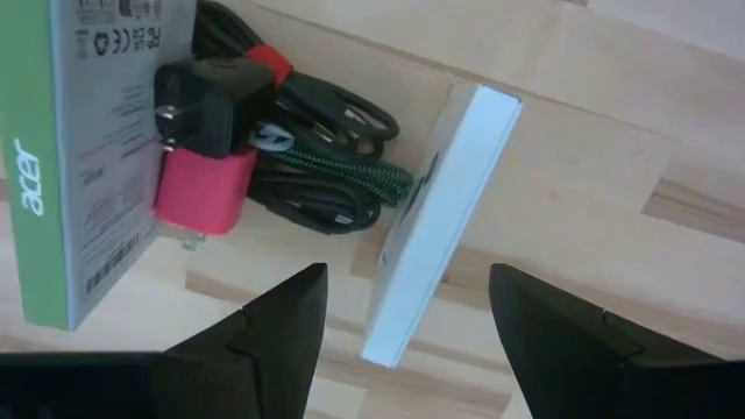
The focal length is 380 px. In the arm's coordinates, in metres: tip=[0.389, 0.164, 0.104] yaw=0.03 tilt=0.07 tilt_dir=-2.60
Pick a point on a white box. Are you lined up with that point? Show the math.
White box: at (442, 221)
Spot straight below the gripper: (408, 231)
Gap right in the picture ≈ 0.012 m
Gap up in the picture ≈ 0.005 m
Picture right, in the arm's axes = (cos(yaw), sin(yaw)) = (cos(0.03), sin(0.03)) = (1.000, 0.030)
Picture up, in the arm's axes = (-sin(yaw), cos(yaw)) = (-0.030, 1.000)
Move = gap right × picture right + gap up × picture up = 0.012 × (1.000, 0.030) + 0.005 × (-0.030, 1.000) = (0.012, 0.005) m
New position = tip + move = (0.389, 0.164) + (0.012, 0.005) = (0.401, 0.169) m
Distance to move = √(0.012² + 0.005²) = 0.013 m
Lined up (within 0.02 m)? 0.013 < 0.02, so yes
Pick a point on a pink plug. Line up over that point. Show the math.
Pink plug: at (205, 191)
Spot straight below the gripper: (408, 231)
Gap right in the picture ≈ -0.087 m
Gap up in the picture ≈ 0.005 m
Picture right, in the arm's axes = (cos(yaw), sin(yaw)) = (cos(0.03), sin(0.03)) = (1.000, 0.030)
Picture up, in the arm's axes = (-sin(yaw), cos(yaw)) = (-0.030, 1.000)
Move = gap right × picture right + gap up × picture up = -0.087 × (1.000, 0.030) + 0.005 × (-0.030, 1.000) = (-0.087, 0.002) m
New position = tip + move = (0.389, 0.164) + (-0.087, 0.002) = (0.302, 0.166) m
Distance to move = √((-0.087)² + 0.002²) = 0.087 m
Lined up before moving (within 0.02 m)? 0.087 ≥ 0.02, so no
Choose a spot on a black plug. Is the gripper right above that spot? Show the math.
Black plug: at (210, 86)
Spot straight below the gripper: (408, 231)
Gap right in the picture ≈ -0.073 m
Gap up in the picture ≈ 0.048 m
Picture right, in the arm's axes = (cos(yaw), sin(yaw)) = (cos(0.03), sin(0.03)) = (1.000, 0.030)
Picture up, in the arm's axes = (-sin(yaw), cos(yaw)) = (-0.030, 1.000)
Move = gap right × picture right + gap up × picture up = -0.073 × (1.000, 0.030) + 0.048 × (-0.030, 1.000) = (-0.074, 0.046) m
New position = tip + move = (0.389, 0.164) + (-0.074, 0.046) = (0.315, 0.210) m
Distance to move = √((-0.074)² + 0.046²) = 0.087 m
Lined up (within 0.02 m)? 0.087 ≥ 0.02, so no
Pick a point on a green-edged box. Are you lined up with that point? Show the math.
Green-edged box: at (80, 151)
Spot straight below the gripper: (408, 231)
Gap right in the picture ≈ -0.096 m
Gap up in the picture ≈ 0.033 m
Picture right, in the arm's axes = (cos(yaw), sin(yaw)) = (cos(0.03), sin(0.03)) = (1.000, 0.030)
Picture up, in the arm's axes = (-sin(yaw), cos(yaw)) = (-0.030, 1.000)
Move = gap right × picture right + gap up × picture up = -0.096 × (1.000, 0.030) + 0.033 × (-0.030, 1.000) = (-0.097, 0.030) m
New position = tip + move = (0.389, 0.164) + (-0.097, 0.030) = (0.292, 0.194) m
Distance to move = √((-0.097)² + 0.030²) = 0.102 m
Lined up (within 0.02 m)? 0.102 ≥ 0.02, so no
